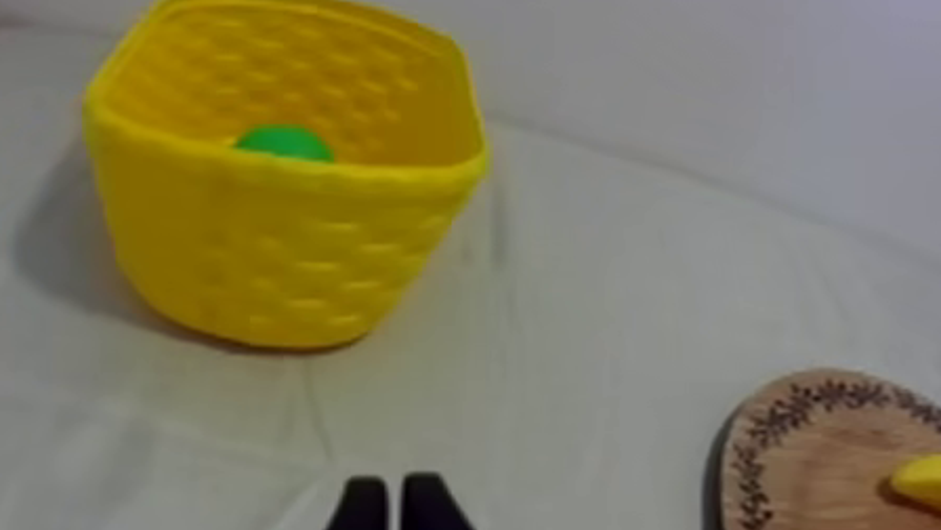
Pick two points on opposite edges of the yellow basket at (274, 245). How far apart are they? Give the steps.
Physical size ≈ 17.5 cm
Edge pixels: (86, 127), (460, 207)
Apparent size = sqrt((460 - 86)^2 + (207 - 127)^2) = 382 px
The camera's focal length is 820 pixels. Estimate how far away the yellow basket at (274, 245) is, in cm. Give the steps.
Depth = focal length * physical size / apparent size = 820 * 17.5 / 382 = 37.6 cm
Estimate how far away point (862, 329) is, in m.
0.573
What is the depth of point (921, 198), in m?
0.670
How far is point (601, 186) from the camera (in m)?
0.648
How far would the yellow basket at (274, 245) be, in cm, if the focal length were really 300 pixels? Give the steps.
Depth = focal length * physical size / apparent size = 300 * 17.5 / 382 = 13.7 cm
